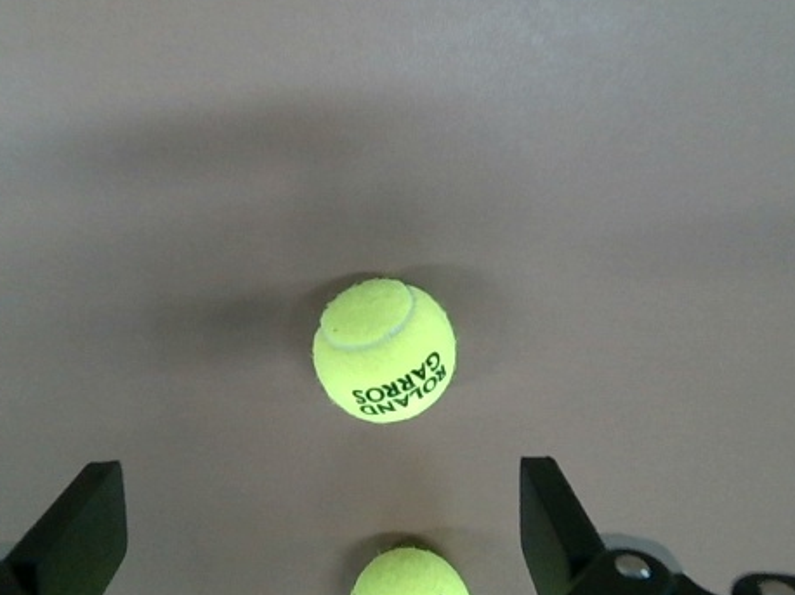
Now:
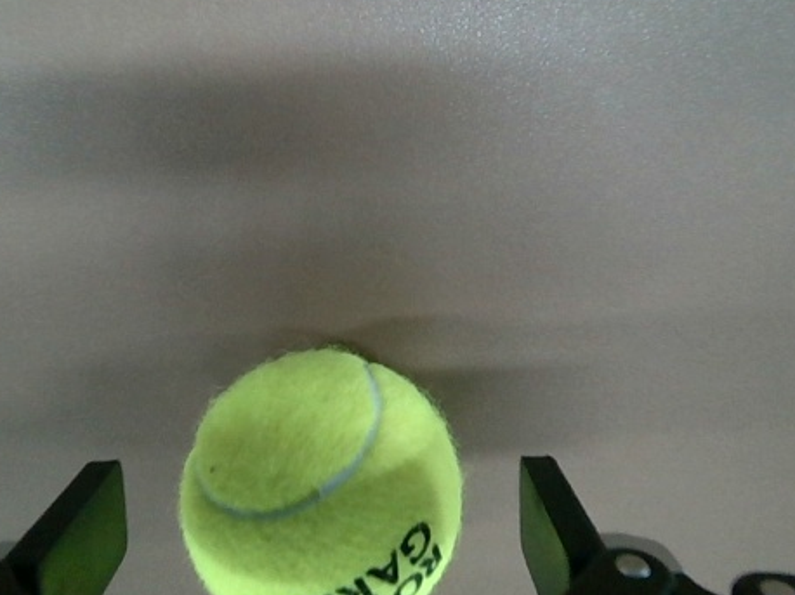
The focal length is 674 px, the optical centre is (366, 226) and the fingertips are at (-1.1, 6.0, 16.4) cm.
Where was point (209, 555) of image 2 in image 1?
[335, 370]
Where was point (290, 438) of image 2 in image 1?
[372, 313]
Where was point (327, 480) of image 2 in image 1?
[391, 331]
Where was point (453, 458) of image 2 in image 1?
[451, 328]
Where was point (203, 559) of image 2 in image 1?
[332, 373]
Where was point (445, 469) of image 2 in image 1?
[447, 332]
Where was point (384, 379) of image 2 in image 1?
[414, 290]
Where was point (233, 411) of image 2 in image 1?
[342, 305]
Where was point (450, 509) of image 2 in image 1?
[450, 350]
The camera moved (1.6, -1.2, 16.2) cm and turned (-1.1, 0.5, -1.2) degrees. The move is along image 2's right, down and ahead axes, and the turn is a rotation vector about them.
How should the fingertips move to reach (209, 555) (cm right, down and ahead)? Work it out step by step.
Same point in image 1: (335, 370)
Lens distortion: small
Without the rotation = (335, 370) rotated by (1.1, -0.5, 1.2) degrees = (326, 356)
Shift in y = 356 - 555 = -199 px
Pixels from centre = 356 - 226 = 130 px
Depth = (focal length × move down - pixels from centre × move ahead) / shift = (674 × (-1.2) - 130 × 16.2) / (-199) = (-808.8 - 2106) / (-199) = -2914.8 / (-199) = 14.6 cm
Right of the camera = (x - centre x) × depth / focal length = (209 - 366) × 14.6 / 674 = -3.4 cm
Down from the camera = (y - centre y) × depth / focal length = (555 - 226) × 14.6 / 674 = 7.1 cm
Offset = (right, down, depth) - fingertips = (-3.4, 7.1, 14.6) - (-1.1, 6.0, 16.4) = (-2.3, 1.1, -1.8) cm
Is that point where the fingertips would close? maybe
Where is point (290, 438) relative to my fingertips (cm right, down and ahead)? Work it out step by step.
Same point in image 1: (372, 313)
Lens distortion: small
Without the rotation = (372, 313) rotated by (1.1, -0.5, 1.2) degrees = (364, 300)
Shift in y = 300 - 438 = -138 px
Pixels from centre = 300 - 226 = 74 px
Depth = (focal length × move down - pixels from centre × move ahead) / shift = (674 × (-1.2) - 74 × 16.2) / (-138) = (-808.8 - 1198.8) / (-138) = -2007.6 / (-138) = 14.5 cm
Right of the camera = (x - centre x) × depth / focal length = (290 - 366) × 14.5 / 674 = -1.6 cm
Down from the camera = (y - centre y) × depth / focal length = (438 - 226) × 14.5 / 674 = 4.6 cm
Offset = (right, down, depth) - fingertips = (-1.6, 4.6, 14.5) - (-1.1, 6.0, 16.4) = (-0.5, -1.4, -1.9) cm
Is that point where the fingertips would close? maybe
